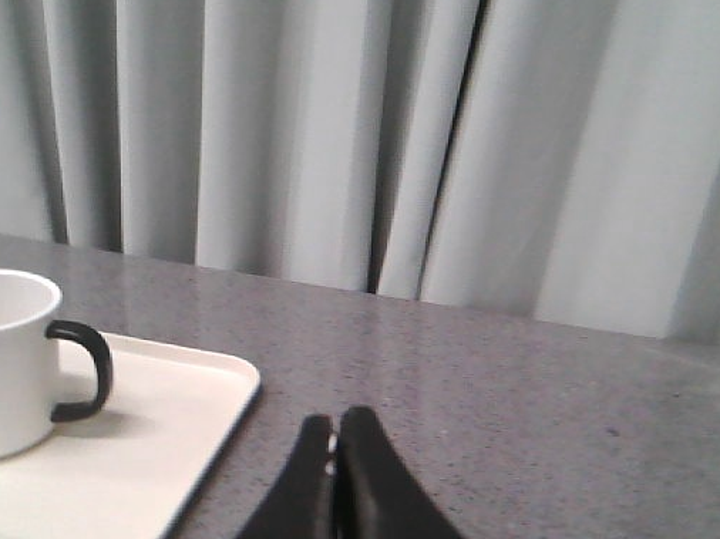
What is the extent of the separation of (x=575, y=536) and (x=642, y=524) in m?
0.047

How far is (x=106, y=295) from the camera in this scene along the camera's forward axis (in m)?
0.643

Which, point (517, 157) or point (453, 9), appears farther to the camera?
point (517, 157)

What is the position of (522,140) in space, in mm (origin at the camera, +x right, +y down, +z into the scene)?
(151, -120, 658)

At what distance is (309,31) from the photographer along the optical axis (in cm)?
65.7

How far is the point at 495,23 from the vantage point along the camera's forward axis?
2.015 feet

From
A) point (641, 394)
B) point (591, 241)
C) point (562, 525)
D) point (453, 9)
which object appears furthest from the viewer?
point (591, 241)

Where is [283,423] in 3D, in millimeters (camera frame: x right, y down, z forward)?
(-52, 105, 478)

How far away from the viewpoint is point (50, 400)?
0.421 m

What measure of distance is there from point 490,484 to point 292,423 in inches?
5.35

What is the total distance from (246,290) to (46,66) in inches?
12.70

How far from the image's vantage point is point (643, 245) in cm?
66.8

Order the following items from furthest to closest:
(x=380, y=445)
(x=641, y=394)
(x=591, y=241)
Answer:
(x=591, y=241)
(x=641, y=394)
(x=380, y=445)

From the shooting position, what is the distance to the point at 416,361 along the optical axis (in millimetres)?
582

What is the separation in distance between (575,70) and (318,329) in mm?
333

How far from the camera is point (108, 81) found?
0.732m

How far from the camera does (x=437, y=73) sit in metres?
0.630

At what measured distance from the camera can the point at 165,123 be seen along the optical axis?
0.725 m

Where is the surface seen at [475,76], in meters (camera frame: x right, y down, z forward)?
(0.103, -0.173, 0.634)

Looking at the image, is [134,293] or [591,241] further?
[591,241]

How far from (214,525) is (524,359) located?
0.324 m

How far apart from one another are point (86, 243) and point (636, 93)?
0.580 meters

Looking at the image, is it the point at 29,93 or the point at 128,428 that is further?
the point at 29,93
